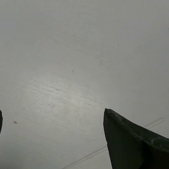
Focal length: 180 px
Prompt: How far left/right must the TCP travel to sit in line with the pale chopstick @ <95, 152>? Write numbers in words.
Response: Eight centimetres to the right

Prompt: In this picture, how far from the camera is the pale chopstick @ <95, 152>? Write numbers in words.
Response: Thirty-five centimetres

